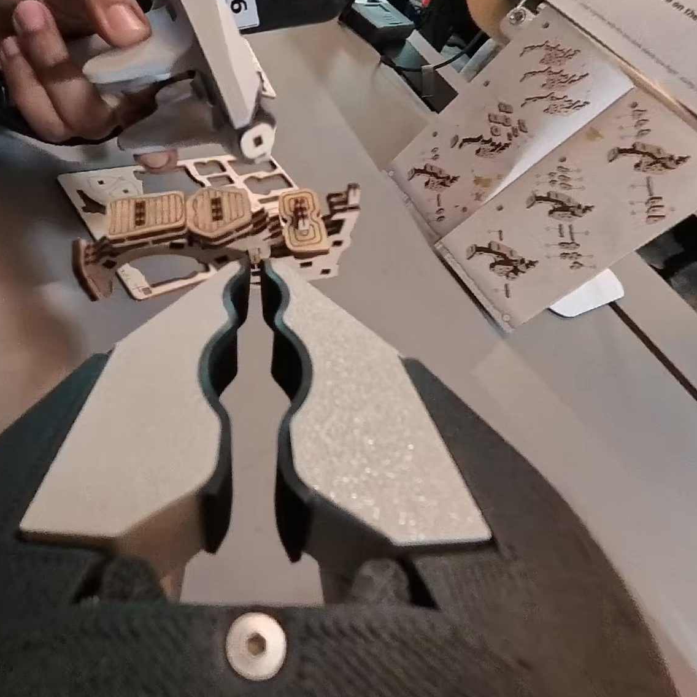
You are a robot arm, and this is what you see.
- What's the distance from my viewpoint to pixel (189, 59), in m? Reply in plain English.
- The estimated depth of pixel (189, 59) from the camera is 0.163 m.
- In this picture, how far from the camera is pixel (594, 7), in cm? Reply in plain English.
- In this image, the depth of pixel (594, 7) is roughly 37.5 cm.
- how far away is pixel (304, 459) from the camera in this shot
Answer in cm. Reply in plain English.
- The depth of pixel (304, 459) is 7.6 cm.
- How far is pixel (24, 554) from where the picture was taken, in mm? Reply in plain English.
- Looking through the camera, pixel (24, 554) is about 58 mm away.
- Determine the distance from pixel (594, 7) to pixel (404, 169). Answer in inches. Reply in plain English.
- The actual distance between pixel (594, 7) and pixel (404, 169) is close to 6.6 in.
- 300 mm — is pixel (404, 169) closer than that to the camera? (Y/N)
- N
